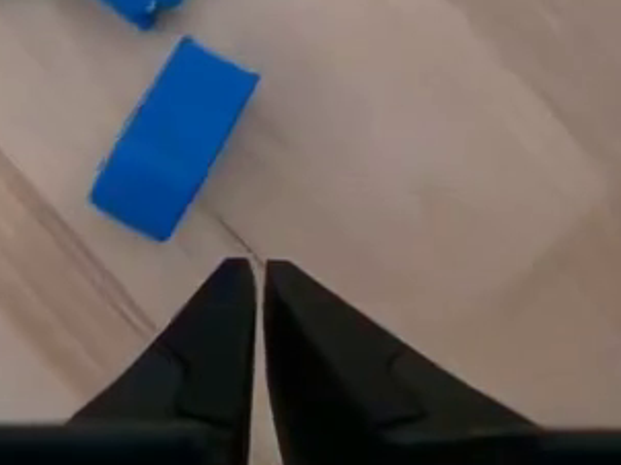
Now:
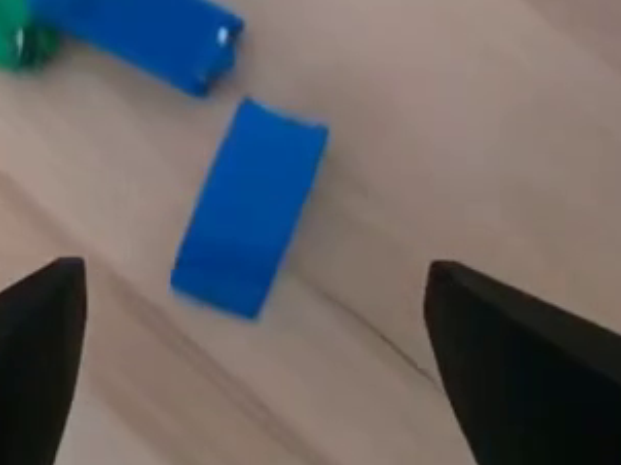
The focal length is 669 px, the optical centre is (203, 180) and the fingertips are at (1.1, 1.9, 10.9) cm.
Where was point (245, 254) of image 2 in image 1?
[164, 181]
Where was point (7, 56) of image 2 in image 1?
out of view
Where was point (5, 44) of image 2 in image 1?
out of view
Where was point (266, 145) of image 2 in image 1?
[199, 82]
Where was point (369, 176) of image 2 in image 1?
[288, 127]
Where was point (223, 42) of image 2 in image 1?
out of view
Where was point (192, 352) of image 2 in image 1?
[82, 256]
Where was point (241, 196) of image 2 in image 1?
[169, 121]
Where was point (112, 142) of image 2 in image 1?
[49, 58]
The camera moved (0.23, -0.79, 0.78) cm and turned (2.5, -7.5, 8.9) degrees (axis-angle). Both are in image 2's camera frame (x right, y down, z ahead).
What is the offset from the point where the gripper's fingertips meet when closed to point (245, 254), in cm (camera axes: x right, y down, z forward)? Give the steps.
Match in image 1: (164, 181)
Lens distortion: small
Without the rotation = (164, 181) rotated by (-2.5, 7.5, -8.9) degrees = (254, 209)
Disparity in y = 209 - 254 = -45 px
Pixels from centre = 209 - 180 = 29 px
Depth = (focal length * move down - pixels from centre * move ahead) / disparity = (669 * (-0.79) - 29 * 0.78) / (-45) = (-528.51 - 22.62) / (-45) = -551.13 / (-45) = 12.2 cm
Right of the camera = (x - centre x) * depth / focal length = (245 - 203) * 12.2 / 669 = 0.8 cm
Down from the camera = (y - centre y) * depth / focal length = (254 - 180) * 12.2 / 669 = 1.3 cm
From the fingertips = (right, down, depth) - fingertips = (0.8, 1.3, 12.2) - (1.1, 1.9, 10.9) = (-0.3, -0.6, 1.3) cm
Between the fingers? maybe
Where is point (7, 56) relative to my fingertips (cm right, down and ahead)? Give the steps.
Match in image 1: out of view, so can't triangulate
Depth by eye: about 12.9 cm
Right of the camera = (x - centre x) * depth / focal length = (7 - 203) * 12.9 / 669 = -3.8 cm
Down from the camera = (y - centre y) * depth / focal length = (56 - 180) * 12.9 / 669 = -2.4 cm
From the fingertips = (right, down, depth) - fingertips = (-3.8, -2.4, 12.9) - (1.1, 1.9, 10.9) = (-4.9, -4.3, 2.0) cm
Between the fingers? no
